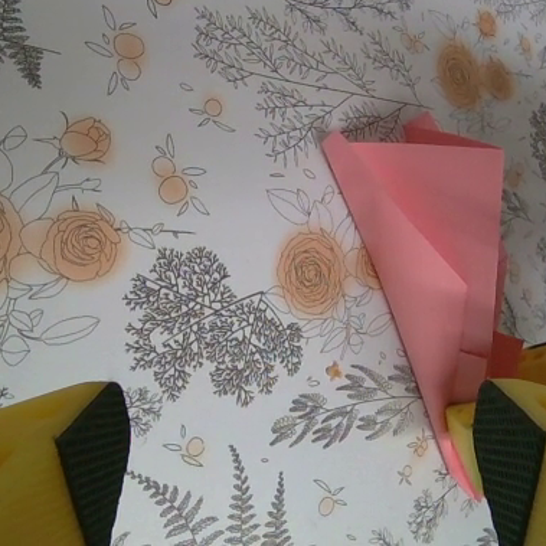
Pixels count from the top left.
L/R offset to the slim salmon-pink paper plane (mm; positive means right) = +62
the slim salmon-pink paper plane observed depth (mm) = 268
